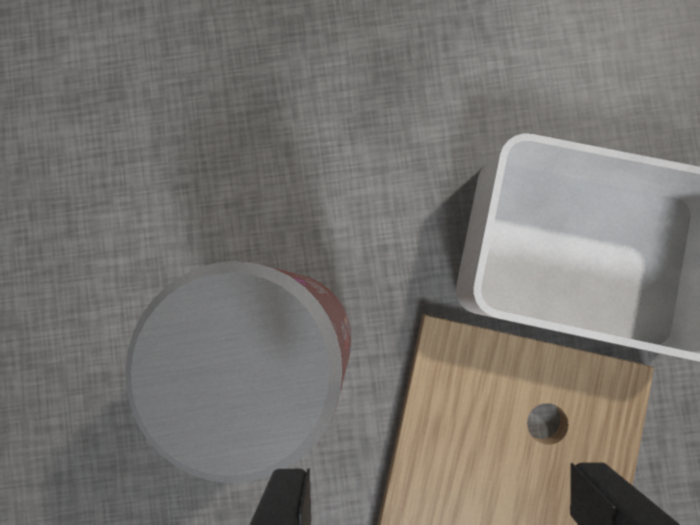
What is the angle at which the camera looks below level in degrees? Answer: 86°
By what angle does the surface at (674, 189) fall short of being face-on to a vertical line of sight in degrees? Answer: 90°
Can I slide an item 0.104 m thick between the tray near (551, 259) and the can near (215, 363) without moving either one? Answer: no
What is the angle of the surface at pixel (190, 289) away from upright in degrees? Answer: 89°
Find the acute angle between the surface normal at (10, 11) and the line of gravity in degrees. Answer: 0°
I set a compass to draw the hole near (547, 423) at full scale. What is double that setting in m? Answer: 0.022 m
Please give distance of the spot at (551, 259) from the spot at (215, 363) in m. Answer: 0.192 m
